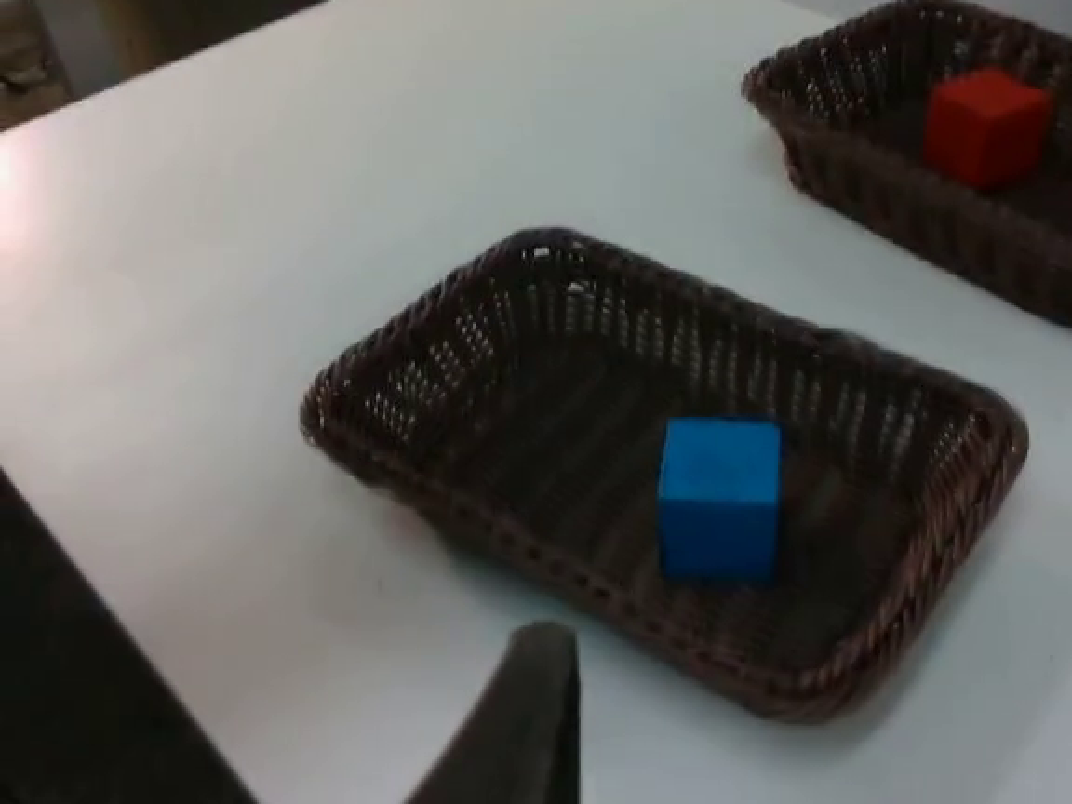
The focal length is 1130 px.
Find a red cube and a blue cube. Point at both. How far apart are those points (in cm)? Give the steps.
Red cube: pixel (987, 120), depth ≈ 65.8 cm
Blue cube: pixel (721, 464), depth ≈ 47.3 cm
Difference in the image plane ≈ 25.5 cm
Depth difference = 65.8 - 47.3 = 18.5 cm
Total distance = √(difference in the image plane² + depth difference²) = √(25.5² + 18.5²) = 31.5 cm
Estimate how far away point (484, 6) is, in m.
0.98
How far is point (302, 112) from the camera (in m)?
0.86
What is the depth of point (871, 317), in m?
0.64
